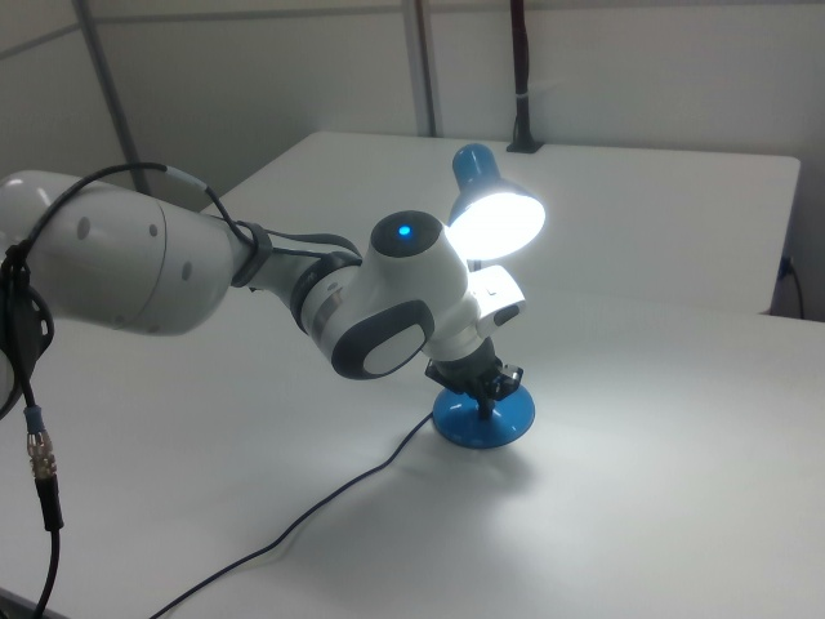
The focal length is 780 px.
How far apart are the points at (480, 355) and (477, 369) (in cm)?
2.1
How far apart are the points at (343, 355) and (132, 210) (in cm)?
26.2
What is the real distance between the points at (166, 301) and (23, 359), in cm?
11.9
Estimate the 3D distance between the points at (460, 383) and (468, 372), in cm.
7.1
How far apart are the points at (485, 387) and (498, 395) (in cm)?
1.9
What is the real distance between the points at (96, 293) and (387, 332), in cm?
28.5
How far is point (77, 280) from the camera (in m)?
0.557
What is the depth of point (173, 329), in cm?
62.7
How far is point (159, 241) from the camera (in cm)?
59.0
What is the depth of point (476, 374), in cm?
91.5
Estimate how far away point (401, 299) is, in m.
0.768
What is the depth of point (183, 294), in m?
0.606
